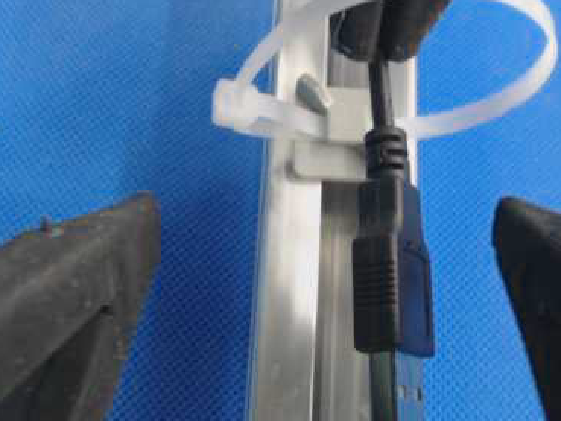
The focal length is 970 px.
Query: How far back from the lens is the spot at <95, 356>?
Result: Somewhere near 13 centimetres.
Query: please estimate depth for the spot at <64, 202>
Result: Around 20 centimetres.
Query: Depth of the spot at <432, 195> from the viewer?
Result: Close to 22 centimetres.
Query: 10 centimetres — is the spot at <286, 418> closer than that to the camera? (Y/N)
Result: N
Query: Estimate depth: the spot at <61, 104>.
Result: 21 centimetres from the camera.
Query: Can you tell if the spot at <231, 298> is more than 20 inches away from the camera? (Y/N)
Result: N
